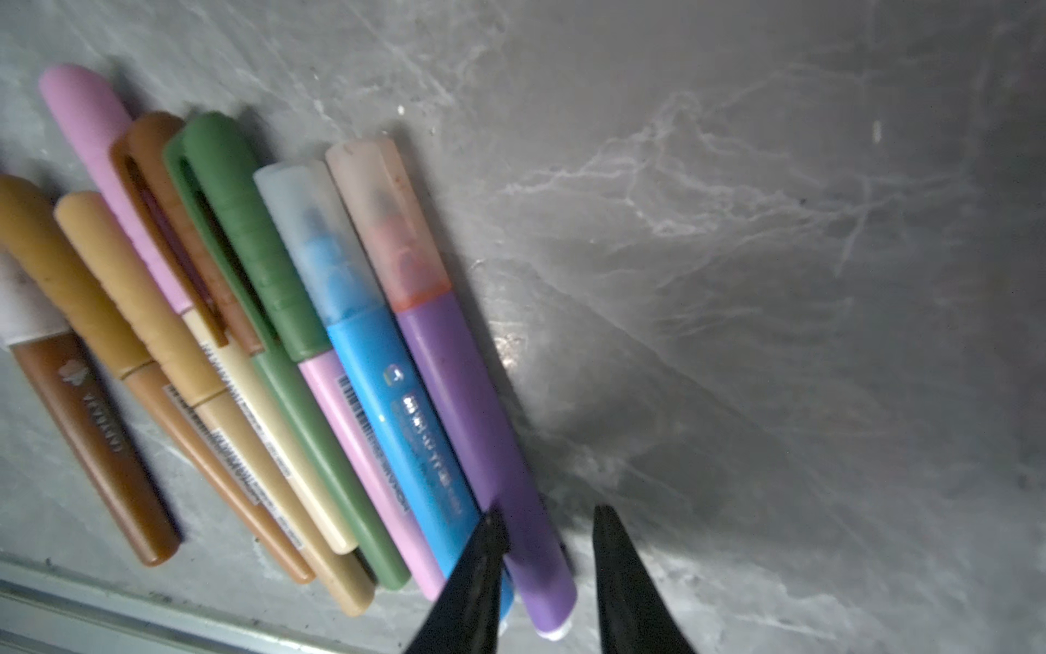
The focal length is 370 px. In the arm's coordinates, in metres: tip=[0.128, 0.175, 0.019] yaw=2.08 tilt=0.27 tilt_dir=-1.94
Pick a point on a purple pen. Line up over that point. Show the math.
Purple pen: pixel (469, 407)
Spot straight below the gripper: (551, 484)
Error right in the image ~ -0.020 m
Error up in the image ~ 0.028 m
Image right, in the arm's axes = (cos(yaw), sin(yaw)) = (cos(2.08), sin(2.08)) = (-0.487, 0.873)
Image up, in the arm's axes = (-sin(yaw), cos(yaw)) = (-0.873, -0.487)
Move = error right * image right + error up * image up = -0.020 * (-0.487, 0.873) + 0.028 * (-0.873, -0.487) = (-0.015, -0.031) m
New position = tip + move = (0.128, 0.175) + (-0.015, -0.031) = (0.113, 0.144) m
Distance to move = sqrt((-0.015)**2 + (-0.031)**2) = 0.034 m
Lined up already (within 0.02 m)? 0.034 >= 0.02, so no
